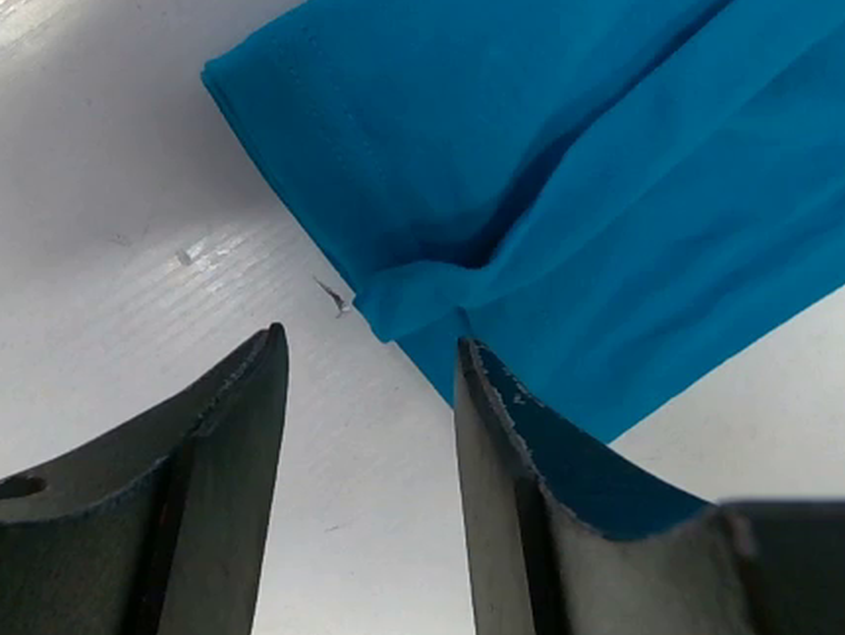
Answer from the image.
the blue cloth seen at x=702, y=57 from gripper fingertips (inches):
4.5
